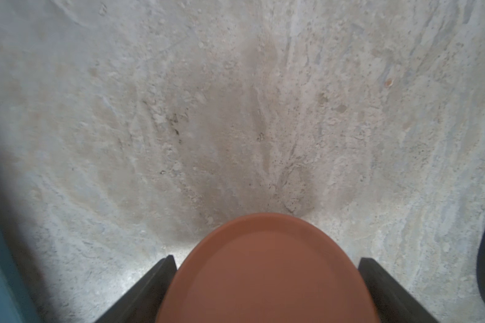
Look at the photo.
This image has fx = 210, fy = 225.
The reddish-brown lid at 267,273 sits 22 mm from the gripper's fingertips.
